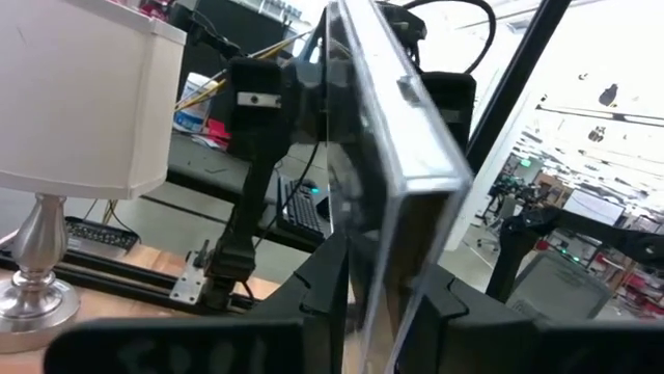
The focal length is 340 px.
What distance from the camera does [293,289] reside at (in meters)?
0.068

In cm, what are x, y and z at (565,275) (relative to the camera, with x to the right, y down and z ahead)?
(140.6, 52.2, 202.6)

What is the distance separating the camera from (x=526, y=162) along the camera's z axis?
4.687 meters

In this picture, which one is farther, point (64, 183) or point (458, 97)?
point (64, 183)

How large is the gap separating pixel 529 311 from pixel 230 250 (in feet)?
6.851

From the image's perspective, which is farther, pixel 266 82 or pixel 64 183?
pixel 64 183

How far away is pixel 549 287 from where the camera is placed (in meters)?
2.047

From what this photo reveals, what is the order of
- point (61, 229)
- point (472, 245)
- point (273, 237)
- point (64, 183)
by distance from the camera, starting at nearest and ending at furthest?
point (64, 183) → point (61, 229) → point (273, 237) → point (472, 245)

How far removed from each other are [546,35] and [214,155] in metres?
0.962

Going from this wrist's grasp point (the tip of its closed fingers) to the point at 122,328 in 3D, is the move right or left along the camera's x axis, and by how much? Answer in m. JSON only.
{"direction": "left", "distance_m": 0.032}

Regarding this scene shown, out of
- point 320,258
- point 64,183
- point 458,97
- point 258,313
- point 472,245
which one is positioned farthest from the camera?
point 472,245

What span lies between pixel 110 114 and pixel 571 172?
201.88 inches

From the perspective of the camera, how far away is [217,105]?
4.198 feet

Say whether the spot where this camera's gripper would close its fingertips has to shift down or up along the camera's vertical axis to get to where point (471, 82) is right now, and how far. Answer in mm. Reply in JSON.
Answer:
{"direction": "up", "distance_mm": 96}

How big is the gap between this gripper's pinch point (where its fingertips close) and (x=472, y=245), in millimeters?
5273

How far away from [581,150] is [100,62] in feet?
16.746

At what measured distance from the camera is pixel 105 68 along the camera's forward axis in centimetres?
34.4

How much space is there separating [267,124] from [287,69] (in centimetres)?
4.6

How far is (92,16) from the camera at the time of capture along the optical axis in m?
0.325

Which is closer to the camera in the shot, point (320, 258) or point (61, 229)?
point (320, 258)

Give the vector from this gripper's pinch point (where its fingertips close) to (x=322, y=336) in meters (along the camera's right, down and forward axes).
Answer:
(-0.012, -0.001, -0.067)

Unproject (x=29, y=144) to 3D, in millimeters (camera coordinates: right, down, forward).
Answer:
(-305, -45, 333)

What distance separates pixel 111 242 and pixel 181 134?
58.0cm

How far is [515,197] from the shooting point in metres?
4.741

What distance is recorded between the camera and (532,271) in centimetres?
213.1

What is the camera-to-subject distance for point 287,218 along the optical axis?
40.31 inches

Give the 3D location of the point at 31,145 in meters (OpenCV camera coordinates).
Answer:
(-0.304, -0.044, 0.333)
